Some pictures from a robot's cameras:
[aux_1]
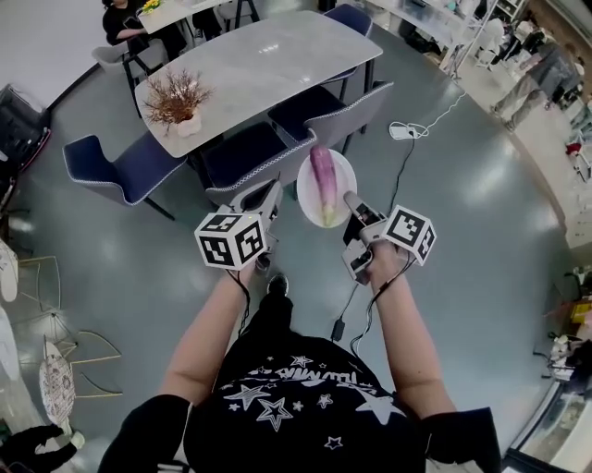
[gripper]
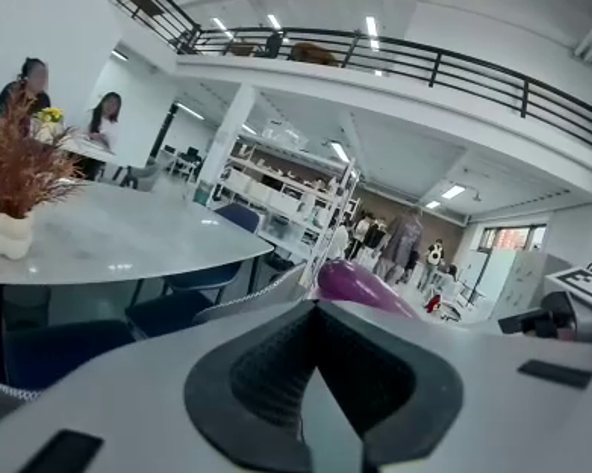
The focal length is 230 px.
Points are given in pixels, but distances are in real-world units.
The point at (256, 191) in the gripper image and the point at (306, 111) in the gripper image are 8 feet apart.
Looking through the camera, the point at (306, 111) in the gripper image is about 14 feet away.
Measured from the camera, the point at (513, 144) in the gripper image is 6 feet away.
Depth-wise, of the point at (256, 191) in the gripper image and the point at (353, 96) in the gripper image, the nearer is the point at (353, 96) in the gripper image.
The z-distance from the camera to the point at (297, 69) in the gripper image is 9 feet.
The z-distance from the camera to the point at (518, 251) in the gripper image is 10 feet.
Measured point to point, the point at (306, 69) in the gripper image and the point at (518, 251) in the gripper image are 15 feet apart.
